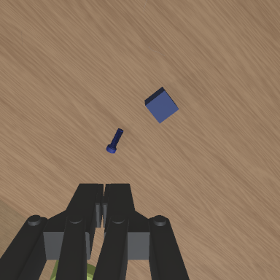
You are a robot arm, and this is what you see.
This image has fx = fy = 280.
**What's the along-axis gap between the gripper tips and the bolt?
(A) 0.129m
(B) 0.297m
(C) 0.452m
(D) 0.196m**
(D)

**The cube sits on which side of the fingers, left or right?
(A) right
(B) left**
(A)

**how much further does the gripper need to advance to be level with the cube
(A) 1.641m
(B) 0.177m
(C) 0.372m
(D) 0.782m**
(B)

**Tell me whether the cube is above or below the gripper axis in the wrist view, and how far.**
0.006m up

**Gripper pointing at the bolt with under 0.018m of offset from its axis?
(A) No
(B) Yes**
(A)

